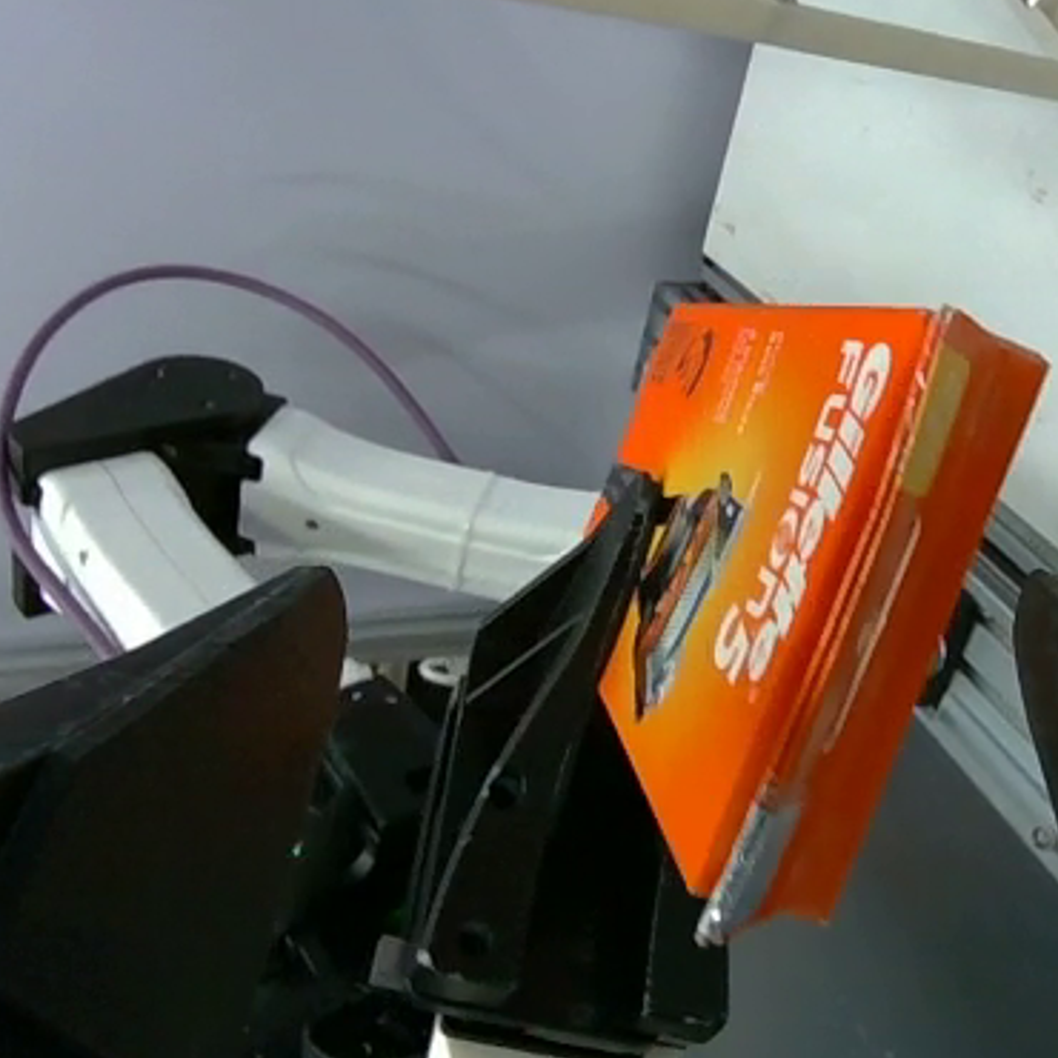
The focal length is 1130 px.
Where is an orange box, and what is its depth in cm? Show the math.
Position in the image: (830, 450)
Edges: (666, 840), (870, 309)
Span in the image = sqrt((870 - 666)^2 + (840 - 309)^2) = 569 px
True span: about 9.5 cm
Distance from the camera = focal length * true span / span in the image = 1130 * 9.5 / 569 = 18.9 cm
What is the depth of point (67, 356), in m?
0.683
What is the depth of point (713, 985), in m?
0.260
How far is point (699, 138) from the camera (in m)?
0.796
